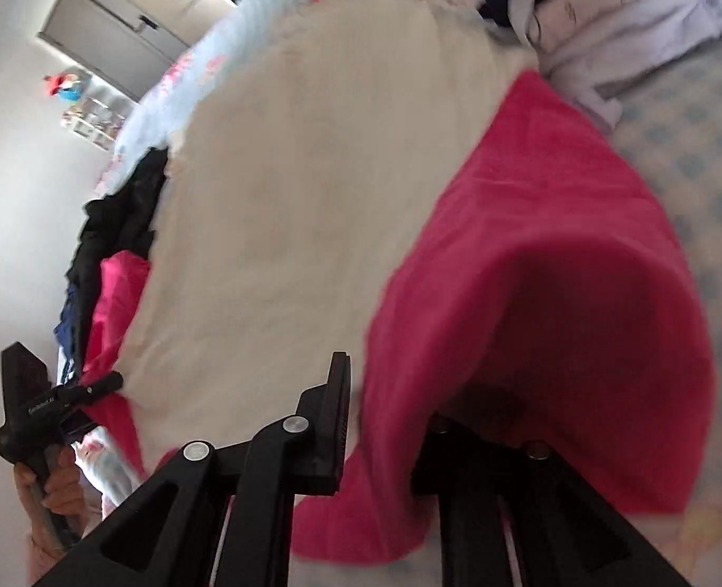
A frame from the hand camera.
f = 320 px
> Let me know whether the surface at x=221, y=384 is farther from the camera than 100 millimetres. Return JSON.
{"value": true}
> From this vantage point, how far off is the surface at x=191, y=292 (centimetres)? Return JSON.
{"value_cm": 23.2}
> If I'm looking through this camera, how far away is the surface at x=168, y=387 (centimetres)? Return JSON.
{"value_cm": 21.2}
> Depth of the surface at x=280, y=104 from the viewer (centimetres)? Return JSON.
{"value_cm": 26.1}
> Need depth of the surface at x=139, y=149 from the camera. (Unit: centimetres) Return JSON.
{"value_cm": 62.3}
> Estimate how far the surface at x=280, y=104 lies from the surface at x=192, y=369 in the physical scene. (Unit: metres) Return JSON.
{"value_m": 0.242}
